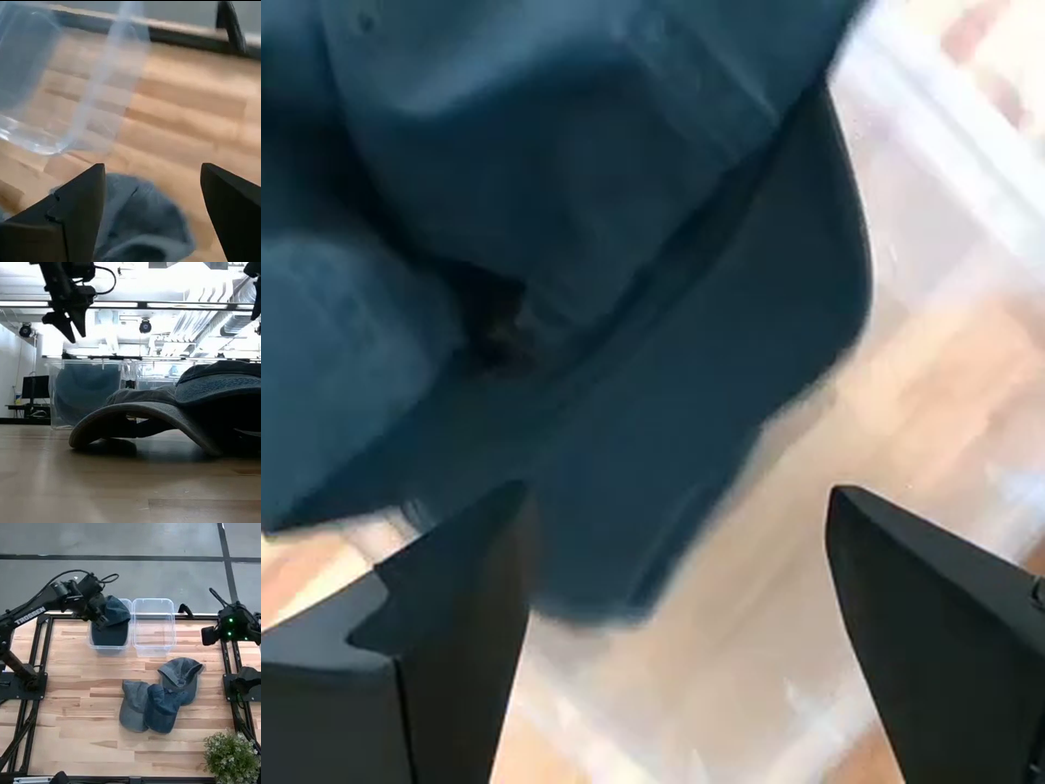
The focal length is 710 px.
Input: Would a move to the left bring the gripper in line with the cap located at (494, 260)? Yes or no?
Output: Yes
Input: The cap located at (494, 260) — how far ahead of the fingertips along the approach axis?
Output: 9.6 cm
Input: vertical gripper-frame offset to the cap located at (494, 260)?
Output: 2.5 cm up
